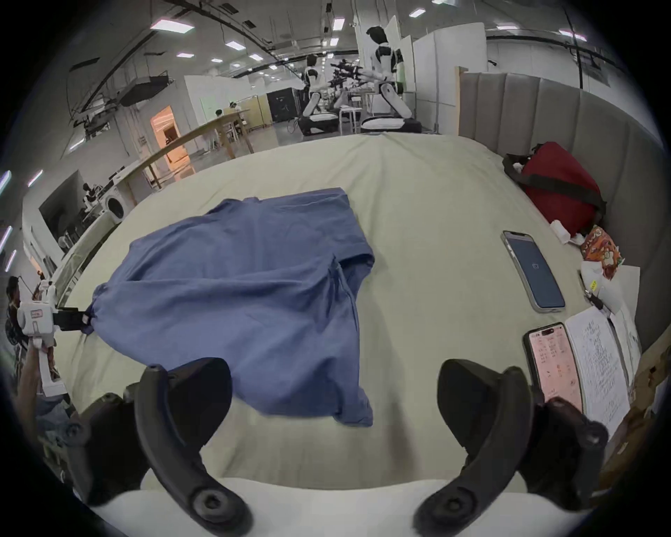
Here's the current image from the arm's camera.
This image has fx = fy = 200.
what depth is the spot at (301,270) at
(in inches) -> 8.5 in
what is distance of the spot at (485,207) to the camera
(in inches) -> 11.2 in
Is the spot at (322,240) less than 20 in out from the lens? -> yes
